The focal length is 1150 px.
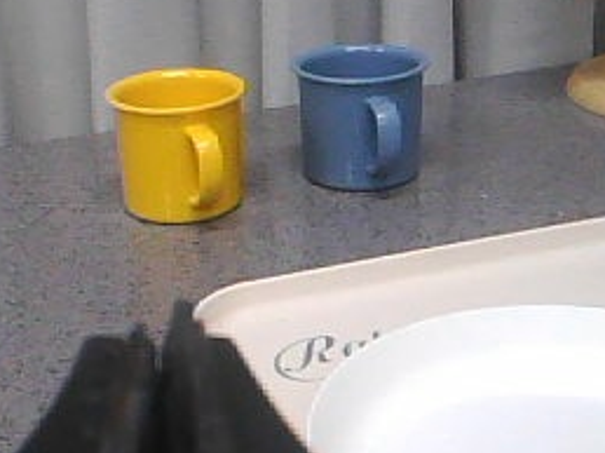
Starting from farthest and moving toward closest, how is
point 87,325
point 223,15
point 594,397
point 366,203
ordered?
point 223,15 → point 366,203 → point 87,325 → point 594,397

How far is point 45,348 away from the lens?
50.5cm

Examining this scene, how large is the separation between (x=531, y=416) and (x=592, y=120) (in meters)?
0.368

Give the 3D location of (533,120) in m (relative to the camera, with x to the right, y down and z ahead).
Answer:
(0.150, -0.070, 0.777)

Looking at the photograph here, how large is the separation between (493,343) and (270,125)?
1.138 feet

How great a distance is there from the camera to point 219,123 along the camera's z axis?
0.609m

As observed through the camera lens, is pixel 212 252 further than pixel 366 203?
No

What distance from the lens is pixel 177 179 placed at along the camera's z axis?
0.619 metres

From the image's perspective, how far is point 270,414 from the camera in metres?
0.104

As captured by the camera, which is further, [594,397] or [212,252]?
[212,252]

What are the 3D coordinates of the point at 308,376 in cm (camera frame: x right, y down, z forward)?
(0.2, 6.1, 47.8)

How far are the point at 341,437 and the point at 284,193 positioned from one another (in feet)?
0.877

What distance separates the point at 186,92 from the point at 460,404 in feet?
0.917

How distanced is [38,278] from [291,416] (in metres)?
0.184

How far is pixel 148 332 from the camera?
0.516 m

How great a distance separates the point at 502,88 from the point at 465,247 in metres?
0.310

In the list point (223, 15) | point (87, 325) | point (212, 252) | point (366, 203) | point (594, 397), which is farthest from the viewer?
point (223, 15)

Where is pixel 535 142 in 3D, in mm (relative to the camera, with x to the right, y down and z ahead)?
(144, -53, 738)

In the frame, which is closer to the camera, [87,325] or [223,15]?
[87,325]

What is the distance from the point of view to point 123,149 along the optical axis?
0.633 m

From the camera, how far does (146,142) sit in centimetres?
61.4

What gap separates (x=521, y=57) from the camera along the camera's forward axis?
2.921 ft

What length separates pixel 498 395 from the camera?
1.513 feet
